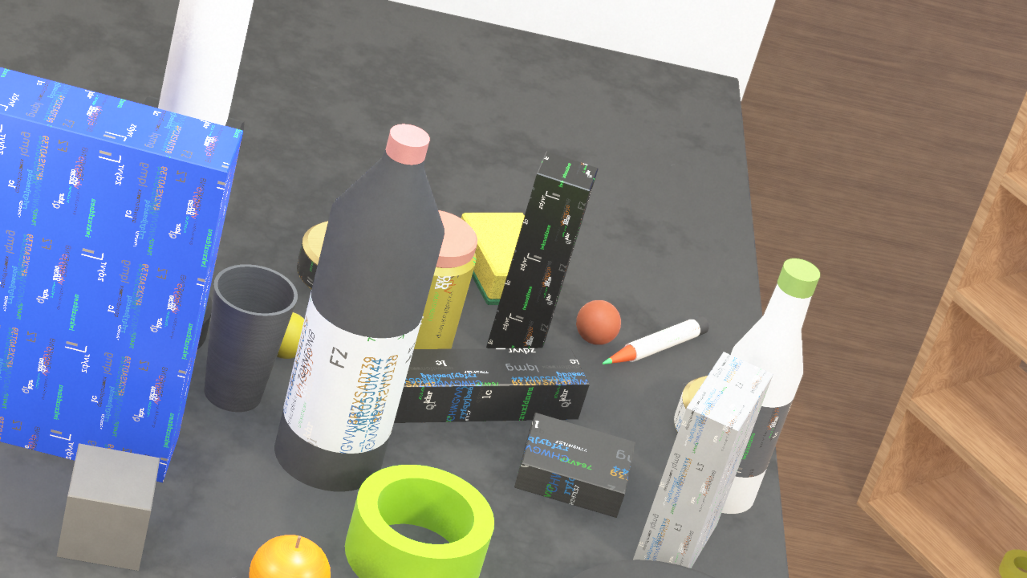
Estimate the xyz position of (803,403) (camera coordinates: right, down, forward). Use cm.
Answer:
(40.1, 15.8, 353.1)

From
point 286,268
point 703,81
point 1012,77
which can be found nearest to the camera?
point 286,268

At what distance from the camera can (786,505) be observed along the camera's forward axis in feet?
10.943

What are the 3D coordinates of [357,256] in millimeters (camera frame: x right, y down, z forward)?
(-116, -24, 1899)

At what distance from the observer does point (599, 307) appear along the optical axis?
2251 mm

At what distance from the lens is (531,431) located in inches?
82.77

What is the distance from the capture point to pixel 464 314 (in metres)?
2.262

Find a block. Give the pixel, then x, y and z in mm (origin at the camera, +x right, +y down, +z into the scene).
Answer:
(108,506), at (-295, 159, 1860)

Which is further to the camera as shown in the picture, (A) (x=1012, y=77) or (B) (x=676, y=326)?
(A) (x=1012, y=77)

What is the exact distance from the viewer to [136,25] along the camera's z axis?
2.527 metres

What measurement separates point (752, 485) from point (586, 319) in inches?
9.29

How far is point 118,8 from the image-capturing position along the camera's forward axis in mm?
2545

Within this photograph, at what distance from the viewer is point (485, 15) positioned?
8.851ft

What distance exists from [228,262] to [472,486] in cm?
37.3

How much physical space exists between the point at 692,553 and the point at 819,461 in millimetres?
1444

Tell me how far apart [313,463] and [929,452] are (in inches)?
60.65

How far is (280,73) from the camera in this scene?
99.14 inches

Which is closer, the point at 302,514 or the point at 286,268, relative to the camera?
the point at 302,514
